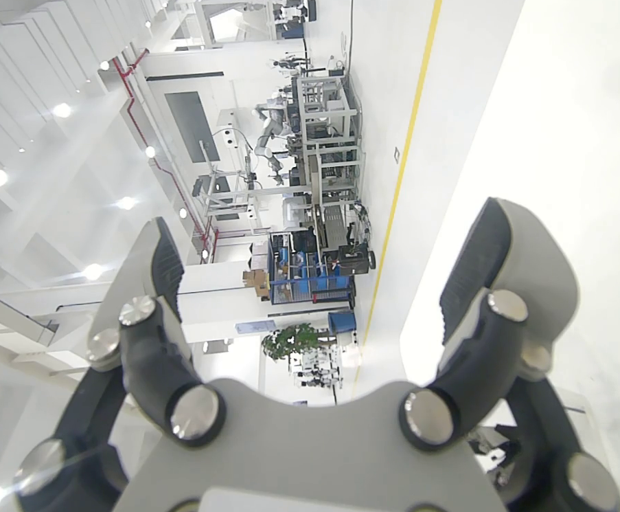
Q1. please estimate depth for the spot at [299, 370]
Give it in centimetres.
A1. The spot at [299, 370] sits about 721.8 centimetres away.

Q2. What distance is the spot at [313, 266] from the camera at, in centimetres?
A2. About 566.8 centimetres from the camera.

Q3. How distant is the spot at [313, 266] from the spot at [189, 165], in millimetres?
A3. I get 3635 millimetres.

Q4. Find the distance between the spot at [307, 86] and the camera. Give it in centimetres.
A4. 420.0 centimetres or so.

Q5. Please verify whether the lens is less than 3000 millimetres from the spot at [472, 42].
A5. Yep

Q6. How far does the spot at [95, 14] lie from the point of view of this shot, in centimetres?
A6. 360.6 centimetres or so.

